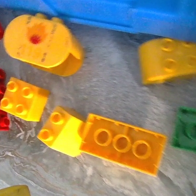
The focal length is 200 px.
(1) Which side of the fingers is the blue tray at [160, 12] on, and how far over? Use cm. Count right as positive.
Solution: 2.5
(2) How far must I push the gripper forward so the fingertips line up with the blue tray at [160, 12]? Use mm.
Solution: 73
